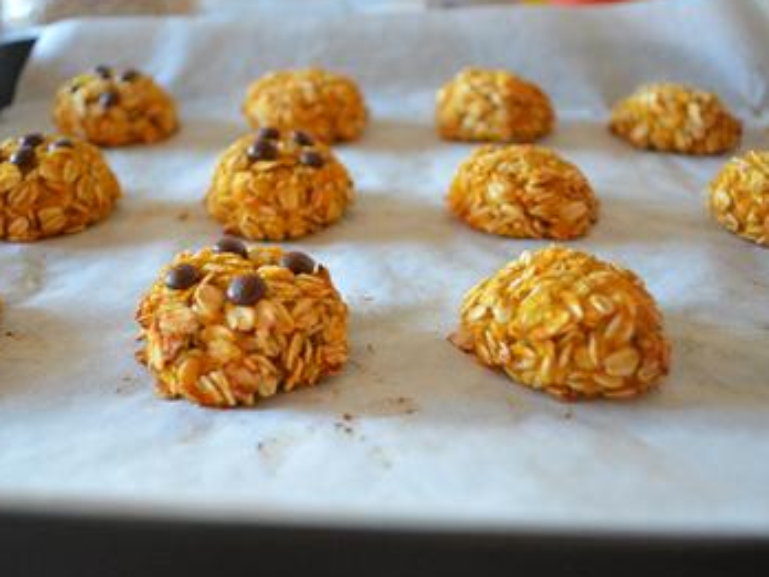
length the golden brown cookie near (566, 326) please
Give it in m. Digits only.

0.050

